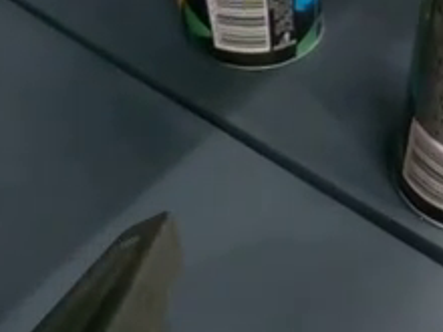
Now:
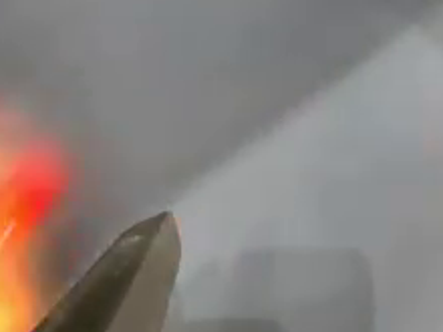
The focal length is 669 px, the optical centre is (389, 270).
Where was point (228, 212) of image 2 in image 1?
out of view
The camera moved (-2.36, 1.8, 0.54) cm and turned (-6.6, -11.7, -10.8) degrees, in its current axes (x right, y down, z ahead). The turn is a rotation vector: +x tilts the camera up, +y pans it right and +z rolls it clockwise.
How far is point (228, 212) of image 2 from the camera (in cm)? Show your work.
Same point in image 1: out of view, so can't triangulate
Depth by eye ≈ 24.0 cm
